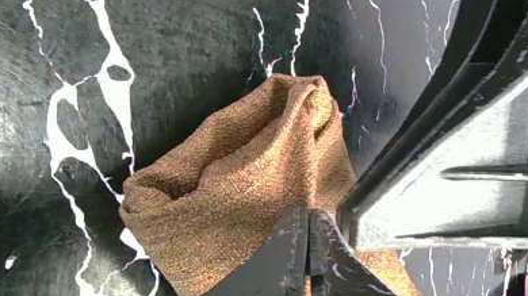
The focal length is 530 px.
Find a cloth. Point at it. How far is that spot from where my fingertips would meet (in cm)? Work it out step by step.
Where the fingertips would meet: pixel (312, 222), depth ≈ 14.9 cm
Cloth: pixel (201, 208), depth ≈ 14.5 cm
Ahead = object depth − fingertip depth = 14.5 − 14.9 = -0.4 cm
Right of the fingertips ≈ -3.0 cm
Down from the fingertips ≈ -0.4 cm
Distance = √(ahead² + right² + down²) = √((-0.4)² + (-3.0)² + (-0.4)²) = 3.1 cm
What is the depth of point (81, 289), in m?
0.146
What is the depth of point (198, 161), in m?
0.155
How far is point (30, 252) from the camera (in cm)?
13.5
